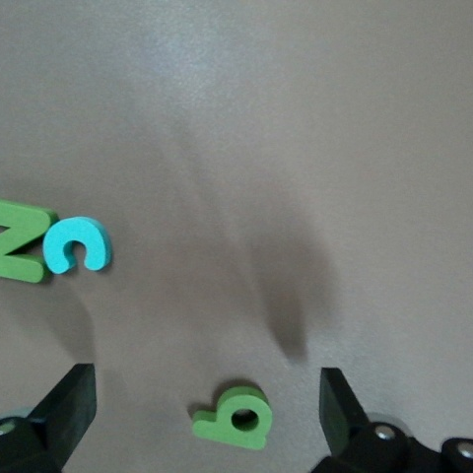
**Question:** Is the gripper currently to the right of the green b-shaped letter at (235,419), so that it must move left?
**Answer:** no

